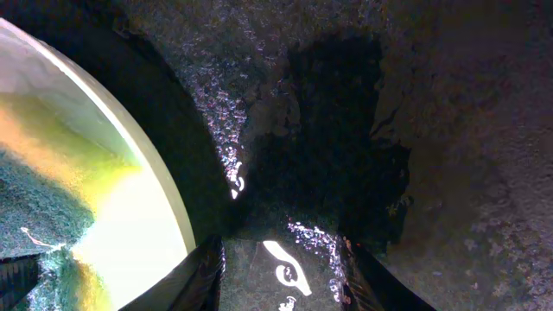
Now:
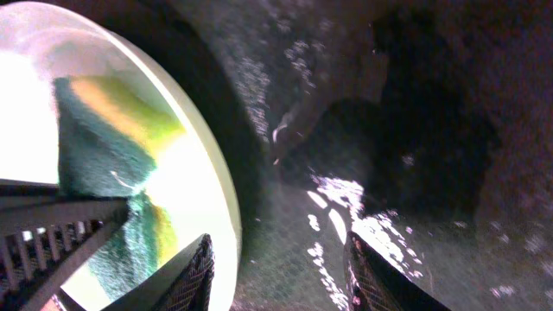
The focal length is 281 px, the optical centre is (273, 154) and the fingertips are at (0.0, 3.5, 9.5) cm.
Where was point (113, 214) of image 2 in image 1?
[14, 278]
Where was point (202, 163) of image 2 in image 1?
[157, 211]
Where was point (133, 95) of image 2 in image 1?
[62, 122]
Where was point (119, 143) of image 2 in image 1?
[40, 192]
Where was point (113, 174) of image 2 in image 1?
[24, 232]
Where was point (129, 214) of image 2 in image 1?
[39, 277]
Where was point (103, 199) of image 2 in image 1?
[2, 261]
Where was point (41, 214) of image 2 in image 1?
out of view
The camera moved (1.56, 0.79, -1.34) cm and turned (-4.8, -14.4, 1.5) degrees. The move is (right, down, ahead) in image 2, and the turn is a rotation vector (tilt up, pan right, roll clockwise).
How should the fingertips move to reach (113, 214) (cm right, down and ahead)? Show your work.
In image 1: (14, 278)
Lens distortion: small
Without the rotation = (14, 278) rotated by (4.8, 14.4, -1.5) degrees = (129, 238)
Disparity in y = 238 - 214 = 24 px
Pixels from centre = 238 - 154 = 84 px
Depth = (focal length * move down - pixels from centre * move ahead) / disparity = (281 * 0.79 - 84 * (-1.34)) / 24 = (221.99 - (-112.56)) / 24 = 334.55 / 24 = 13.9 cm
Right of the camera = (x - centre x) * depth / focal length = (113 - 273) * 13.9 / 281 = -7.9 cm
Down from the camera = (y - centre y) * depth / focal length = (214 - 154) * 13.9 / 281 = 3.0 cm
From the fingertips = (right, down, depth) - fingertips = (-7.9, 3.0, 13.9) - (0.0, 3.5, 9.5) = (-7.9, -0.5, 4.4) cm
Between the fingers? no
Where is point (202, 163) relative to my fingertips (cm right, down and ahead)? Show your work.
In image 1: (157, 211)
Lens distortion: small
Without the rotation = (157, 211) rotated by (4.8, 14.4, -1.5) degrees = (235, 186)
Disparity in x = 235 - 202 = 33 px
Pixels from centre = 235 - 273 = -38 px
Depth = (focal length * move right - pixels from centre * move ahead) / disparity = (281 * 1.56 - (-38) * (-1.34)) / 33 = (438.36 - 50.92) / 33 = 387.44 / 33 = 11.7 cm
Right of the camera = (x - centre x) * depth / focal length = (202 - 273) * 11.7 / 281 = -3.0 cm
Down from the camera = (y - centre y) * depth / focal length = (163 - 154) * 11.7 / 281 = 0.4 cm
From the fingertips = (right, down, depth) - fingertips = (-3.0, 0.4, 11.7) - (0.0, 3.5, 9.5) = (-3.0, -3.1, 2.2) cm
Between the fingers? no
